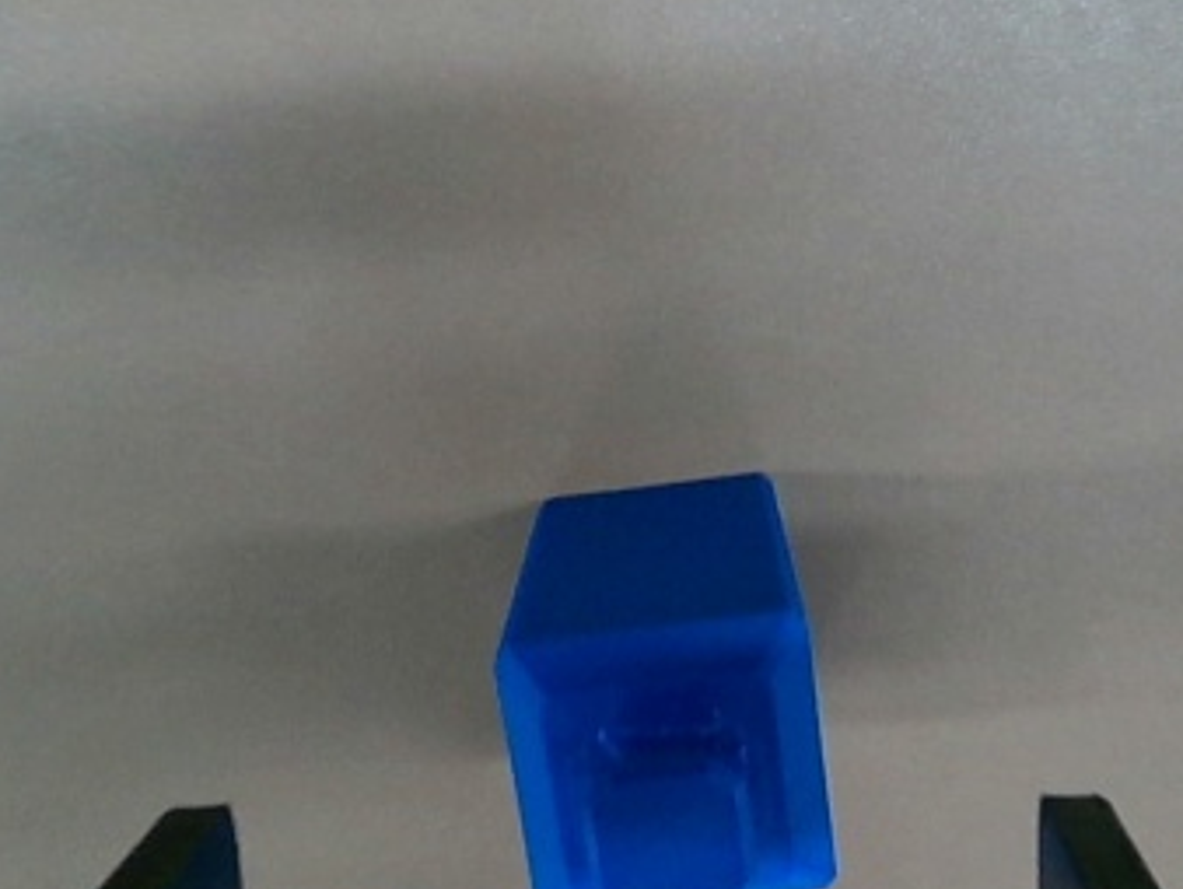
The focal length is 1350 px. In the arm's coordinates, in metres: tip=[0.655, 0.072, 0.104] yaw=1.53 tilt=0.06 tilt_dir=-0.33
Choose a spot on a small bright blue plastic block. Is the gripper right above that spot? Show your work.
Small bright blue plastic block: pixel (656, 666)
Going straight down, the gripper lands at: (678, 627)
Gap right in the image: about -0.003 m
Gap up in the image: about -0.005 m
Image right, in the arm's axes = (cos(yaw), sin(yaw)) = (cos(1.53), sin(1.53)) = (0.041, 0.999)
Image up, in the arm's axes = (-sin(yaw), cos(yaw)) = (-0.999, 0.041)
Move = gap right * image right + gap up * image up = -0.003 * (0.041, 0.999) + (-0.005) * (-0.999, 0.041) = (0.005, -0.003) m
Goal = tip + move = (0.655, 0.072) + (0.005, -0.003) = (0.660, 0.069) m
Distance to move = sqrt(0.005^2 + (-0.003)^2) = 0.006 m
Lined up (within 0.02 m)? 0.006 < 0.02, so yes
